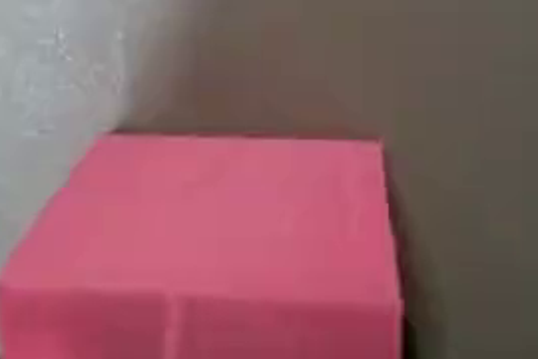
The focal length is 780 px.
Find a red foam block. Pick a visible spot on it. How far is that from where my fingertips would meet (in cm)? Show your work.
Where the fingertips would meet: at (223, 337), depth ~ 15.6 cm
Red foam block: at (202, 304), depth ~ 10.6 cm
Forward = object depth - fingertip depth = 10.6 - 15.6 = -5.0 cm
Right of the fingertips ~ 0.0 cm
Down from the fingertips ~ -2.1 cm
Total distance = sqrt(forward**2 + right**2 + down**2) = sqrt((-5.0)**2 + 0.0**2 + (-2.1)**2) = 5.4 cm
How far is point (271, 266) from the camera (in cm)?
11.3
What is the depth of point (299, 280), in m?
0.110
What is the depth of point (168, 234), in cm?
12.2
